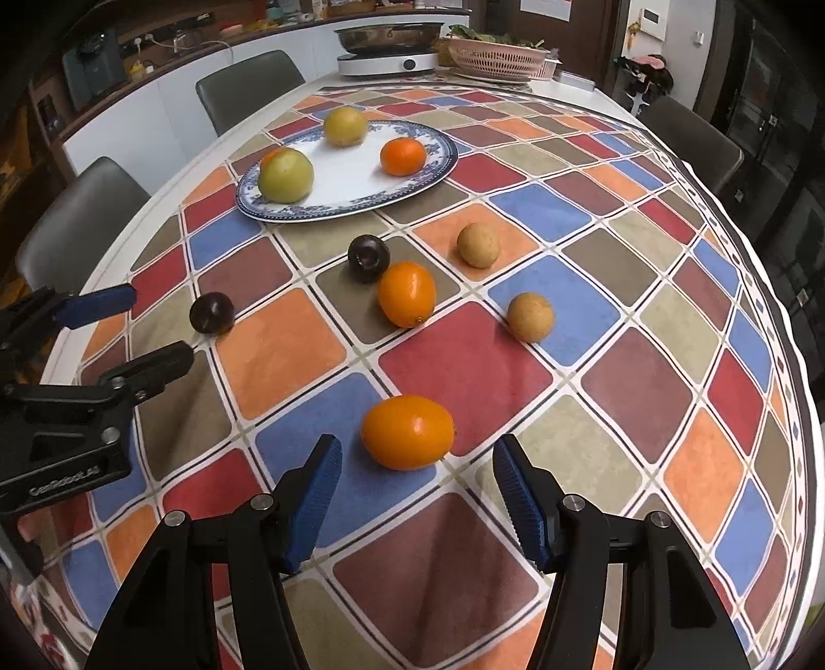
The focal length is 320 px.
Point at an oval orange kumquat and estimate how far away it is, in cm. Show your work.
Pixel: (408, 432)
Endpoints: (363, 445), (452, 419)
Size in pixels = sqrt((452 - 363)^2 + (445 - 419)^2) = 93 px
True size ≈ 3.6 cm
Depth = focal length * true size / size in pixels = 320 * 3.6 / 93 = 12.4 cm
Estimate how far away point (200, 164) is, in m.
0.329
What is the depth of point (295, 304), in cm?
18.1
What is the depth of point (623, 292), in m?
0.183
